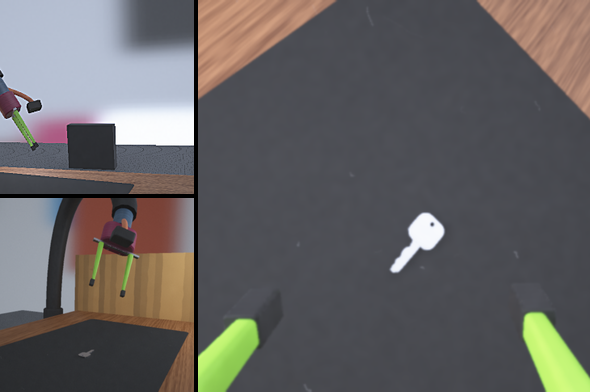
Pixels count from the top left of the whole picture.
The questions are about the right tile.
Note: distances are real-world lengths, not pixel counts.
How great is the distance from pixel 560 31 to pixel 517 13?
5.0 centimetres

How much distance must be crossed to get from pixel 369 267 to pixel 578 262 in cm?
17.9

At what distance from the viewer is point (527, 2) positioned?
33.0 centimetres

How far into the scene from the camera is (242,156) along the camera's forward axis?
0.797 ft

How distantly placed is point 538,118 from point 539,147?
2.8cm

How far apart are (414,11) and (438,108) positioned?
87mm

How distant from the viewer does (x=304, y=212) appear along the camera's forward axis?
0.801ft

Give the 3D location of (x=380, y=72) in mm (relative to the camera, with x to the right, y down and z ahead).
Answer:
(-10, -97, 278)

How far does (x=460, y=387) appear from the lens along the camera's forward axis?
0.243 metres

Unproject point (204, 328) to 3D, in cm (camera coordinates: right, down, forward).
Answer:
(-10.9, 7.7, 21.9)

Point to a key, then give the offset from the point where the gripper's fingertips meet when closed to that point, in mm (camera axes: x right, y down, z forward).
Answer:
[419,238], offset (18, -1, 146)

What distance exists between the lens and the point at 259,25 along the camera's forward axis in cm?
26.4

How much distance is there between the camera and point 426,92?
28.4 cm

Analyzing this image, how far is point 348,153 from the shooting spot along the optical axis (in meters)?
0.259

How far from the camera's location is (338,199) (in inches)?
9.88
